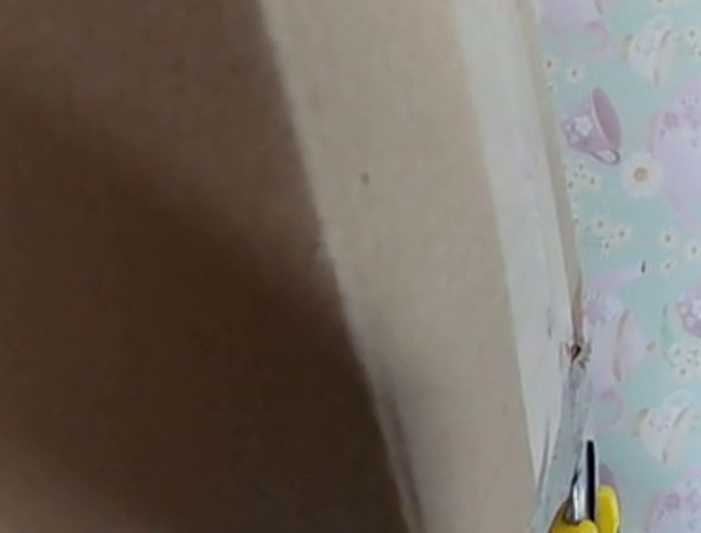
Q1. Quick one: depth of point (644, 349)? Answer in a sentence.
A1. The range from the camera to point (644, 349) is 25.6 inches.

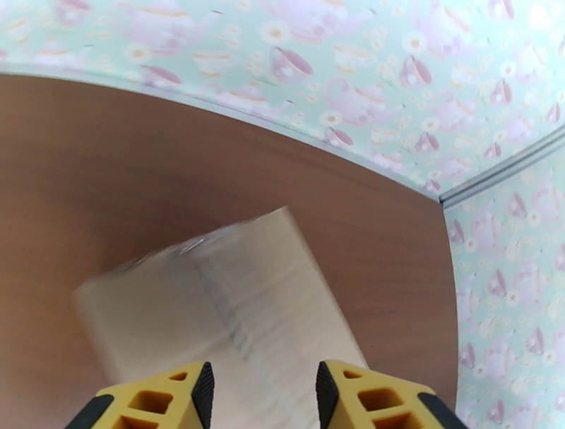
Q2. Quick one: depth of point (498, 148)? Answer in a sentence.
A2. The range from the camera to point (498, 148) is 19.2 inches.

